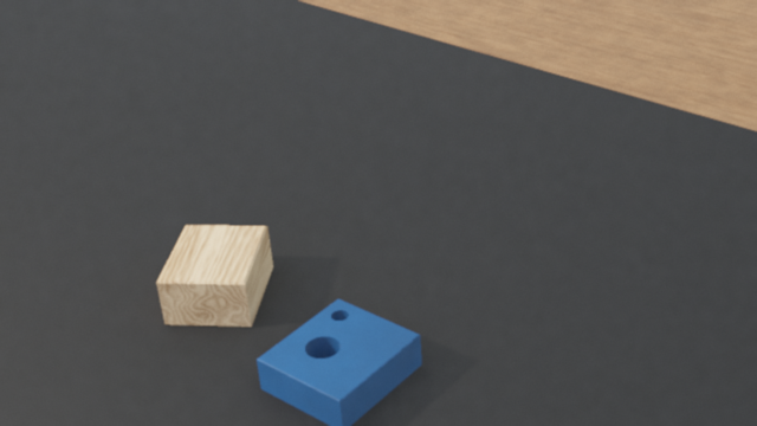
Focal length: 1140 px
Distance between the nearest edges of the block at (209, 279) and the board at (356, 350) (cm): 4.0
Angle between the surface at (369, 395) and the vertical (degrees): 0
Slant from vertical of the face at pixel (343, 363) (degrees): 90
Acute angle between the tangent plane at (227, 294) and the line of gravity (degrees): 0
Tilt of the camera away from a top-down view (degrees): 59
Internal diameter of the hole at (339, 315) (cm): 0.9
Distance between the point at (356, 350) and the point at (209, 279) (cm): 9.5
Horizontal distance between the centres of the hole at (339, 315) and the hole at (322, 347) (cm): 2.7
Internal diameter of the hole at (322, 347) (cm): 1.8
